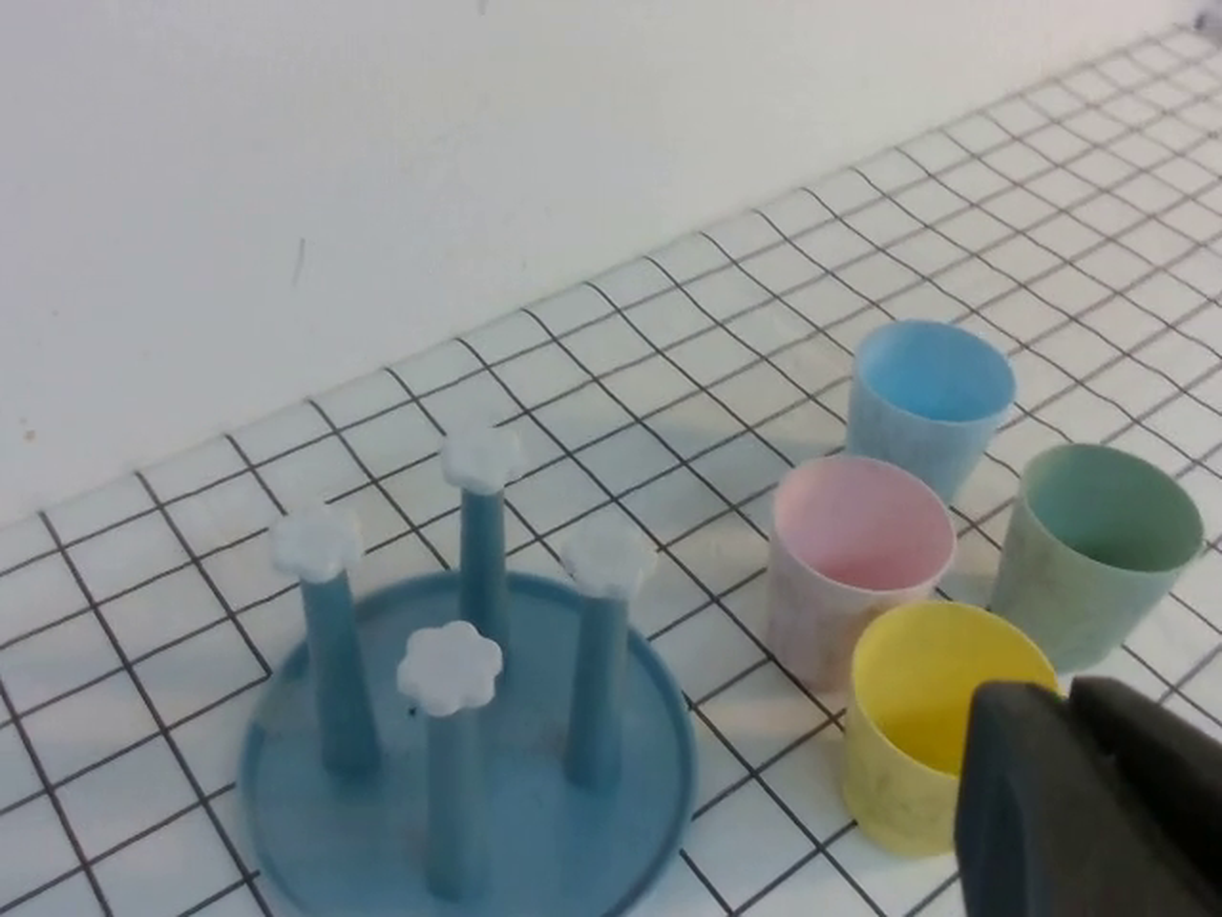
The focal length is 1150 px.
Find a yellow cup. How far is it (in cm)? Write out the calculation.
Pixel: (927, 654)
Opposite edges: (856, 818), (991, 614)
Apparent size = sqrt((991 - 856)^2 + (818 - 614)^2) = 245 px
Physical size: about 10.0 cm
Depth = focal length * physical size / apparent size = 1150 * 10.0 / 245 = 46.9 cm
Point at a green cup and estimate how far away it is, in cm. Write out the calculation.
Pixel: (1104, 533)
Opposite edges: (1020, 490), (1150, 606)
Apparent size = sqrt((1150 - 1020)^2 + (606 - 490)^2) = 174 px
Physical size: about 7.6 cm
Depth = focal length * physical size / apparent size = 1150 * 7.6 / 174 = 50.2 cm
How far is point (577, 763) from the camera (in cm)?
48.0
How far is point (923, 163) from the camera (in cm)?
87.7
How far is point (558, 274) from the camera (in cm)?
73.0
